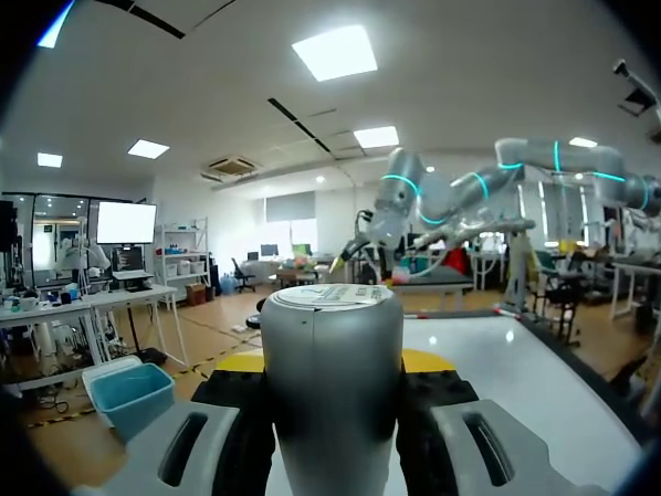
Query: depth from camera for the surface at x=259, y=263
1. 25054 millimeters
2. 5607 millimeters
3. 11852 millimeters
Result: 2
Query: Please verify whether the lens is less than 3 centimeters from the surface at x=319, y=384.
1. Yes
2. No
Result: 2
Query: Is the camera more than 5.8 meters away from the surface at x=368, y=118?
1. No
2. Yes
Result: 1
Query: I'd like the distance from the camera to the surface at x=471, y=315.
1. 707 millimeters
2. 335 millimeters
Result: 1
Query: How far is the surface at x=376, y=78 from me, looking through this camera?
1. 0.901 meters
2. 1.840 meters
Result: 2
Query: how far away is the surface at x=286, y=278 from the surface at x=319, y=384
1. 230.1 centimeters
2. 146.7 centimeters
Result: 1
